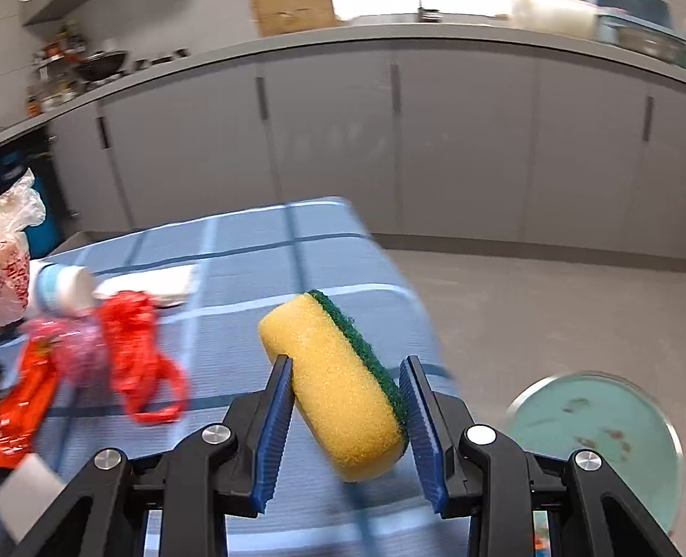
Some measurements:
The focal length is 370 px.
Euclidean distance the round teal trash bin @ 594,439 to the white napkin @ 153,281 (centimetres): 54.4
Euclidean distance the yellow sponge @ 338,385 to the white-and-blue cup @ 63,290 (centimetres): 33.7
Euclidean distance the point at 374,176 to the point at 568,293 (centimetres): 75.3
